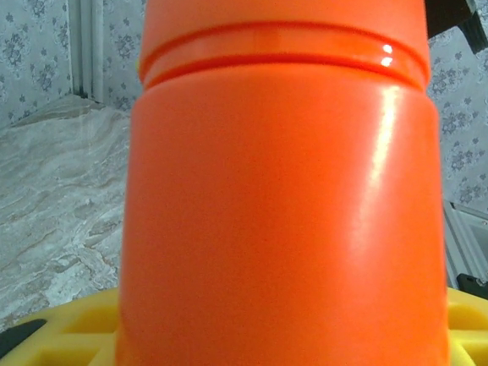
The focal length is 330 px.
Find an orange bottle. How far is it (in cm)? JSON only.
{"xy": [284, 235], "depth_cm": 4.7}
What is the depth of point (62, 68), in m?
0.614
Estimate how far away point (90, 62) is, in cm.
64.6
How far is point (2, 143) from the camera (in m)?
0.471
